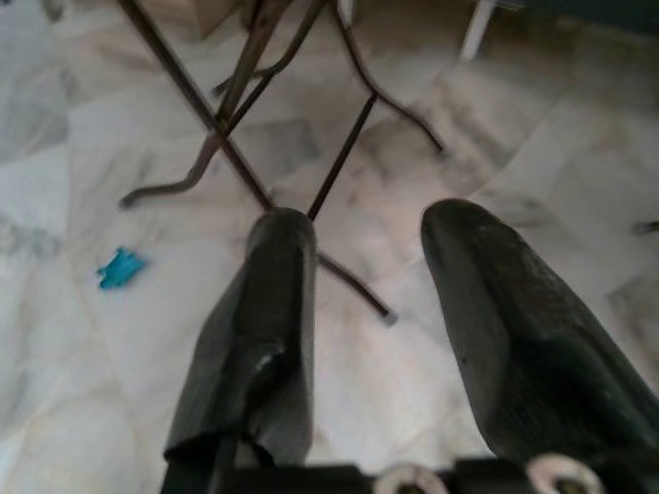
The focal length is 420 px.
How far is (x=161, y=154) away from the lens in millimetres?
946

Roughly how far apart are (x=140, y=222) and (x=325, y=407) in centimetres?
52.6

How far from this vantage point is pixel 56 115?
101.3 cm

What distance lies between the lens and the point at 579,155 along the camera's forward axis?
0.963 m

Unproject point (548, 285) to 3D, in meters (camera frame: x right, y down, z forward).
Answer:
(0.033, 0.007, 0.063)

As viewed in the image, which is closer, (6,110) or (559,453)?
(559,453)

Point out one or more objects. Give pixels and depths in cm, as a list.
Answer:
- black table legs (227, 115): 62.5 cm

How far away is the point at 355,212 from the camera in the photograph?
85.7 centimetres

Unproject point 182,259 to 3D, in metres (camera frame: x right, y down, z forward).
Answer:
(-0.290, 0.036, 0.812)

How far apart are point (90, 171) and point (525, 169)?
0.978 m

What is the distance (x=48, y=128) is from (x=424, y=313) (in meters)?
0.970

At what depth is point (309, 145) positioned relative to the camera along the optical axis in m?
0.958

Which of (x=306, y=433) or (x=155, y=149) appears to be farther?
(x=155, y=149)

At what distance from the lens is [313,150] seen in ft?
3.116

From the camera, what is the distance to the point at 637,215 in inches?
33.96

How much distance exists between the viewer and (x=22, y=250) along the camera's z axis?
824 millimetres

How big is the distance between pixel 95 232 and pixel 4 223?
0.196 m

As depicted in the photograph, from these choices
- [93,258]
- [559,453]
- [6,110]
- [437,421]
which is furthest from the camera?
[6,110]
